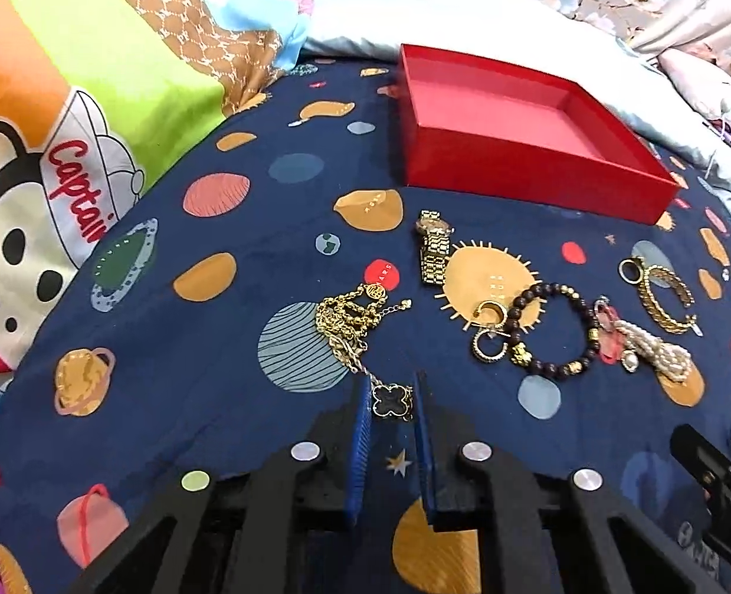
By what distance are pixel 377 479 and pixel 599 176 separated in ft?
0.818

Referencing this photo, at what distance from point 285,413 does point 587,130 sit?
0.439 metres

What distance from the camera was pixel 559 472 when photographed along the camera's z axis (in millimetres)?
136

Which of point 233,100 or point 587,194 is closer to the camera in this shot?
point 587,194

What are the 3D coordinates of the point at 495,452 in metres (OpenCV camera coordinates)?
(0.030, 0.036, 0.075)

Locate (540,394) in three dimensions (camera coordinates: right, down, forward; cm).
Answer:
(8.5, 4.9, 16.0)

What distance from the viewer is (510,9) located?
0.766 m

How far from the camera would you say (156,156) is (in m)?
0.235

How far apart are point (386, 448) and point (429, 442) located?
63mm

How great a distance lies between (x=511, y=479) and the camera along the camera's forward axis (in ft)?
0.215

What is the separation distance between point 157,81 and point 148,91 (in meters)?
0.017

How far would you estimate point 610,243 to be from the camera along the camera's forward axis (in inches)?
9.08

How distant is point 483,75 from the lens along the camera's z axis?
1.208 feet

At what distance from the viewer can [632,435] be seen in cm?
14.5

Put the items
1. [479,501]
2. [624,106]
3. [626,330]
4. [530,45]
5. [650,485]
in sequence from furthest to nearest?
[530,45] > [624,106] > [626,330] > [650,485] > [479,501]

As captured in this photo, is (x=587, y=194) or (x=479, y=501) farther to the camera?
(x=587, y=194)

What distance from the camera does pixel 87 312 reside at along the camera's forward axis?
0.164 metres

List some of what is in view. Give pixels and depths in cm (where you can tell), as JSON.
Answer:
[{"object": "gold watch", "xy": [435, 247], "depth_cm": 19.7}, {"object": "gold chain bangle", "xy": [665, 297]}, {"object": "dark bead bracelet", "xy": [553, 335]}, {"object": "pearl bracelet", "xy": [656, 350]}, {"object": "gold chain necklace", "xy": [347, 318]}]
